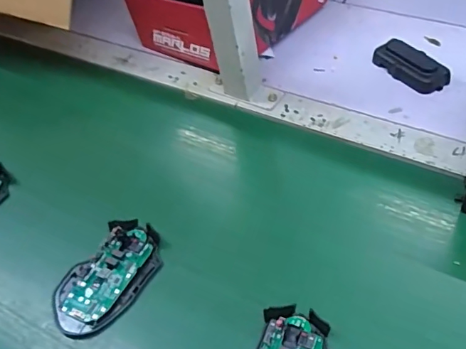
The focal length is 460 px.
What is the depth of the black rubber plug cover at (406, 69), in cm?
60.5
